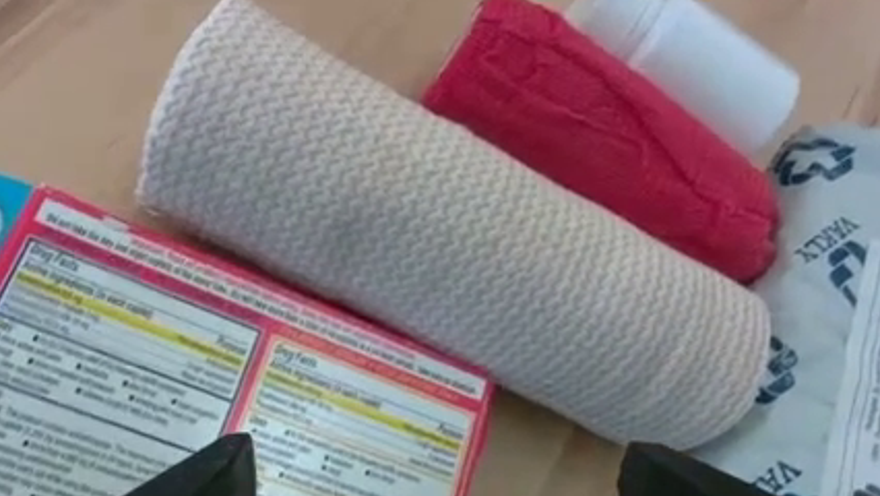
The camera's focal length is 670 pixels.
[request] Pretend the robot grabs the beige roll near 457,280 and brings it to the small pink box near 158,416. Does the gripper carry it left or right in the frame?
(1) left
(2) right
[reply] (1)
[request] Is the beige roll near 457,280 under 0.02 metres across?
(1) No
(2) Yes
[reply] (1)
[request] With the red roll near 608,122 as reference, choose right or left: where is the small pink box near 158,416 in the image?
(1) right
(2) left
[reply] (2)
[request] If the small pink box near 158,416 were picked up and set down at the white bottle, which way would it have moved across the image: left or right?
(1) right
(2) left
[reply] (1)
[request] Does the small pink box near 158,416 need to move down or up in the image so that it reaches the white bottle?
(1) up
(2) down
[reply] (1)
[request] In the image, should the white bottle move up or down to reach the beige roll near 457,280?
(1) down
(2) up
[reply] (1)
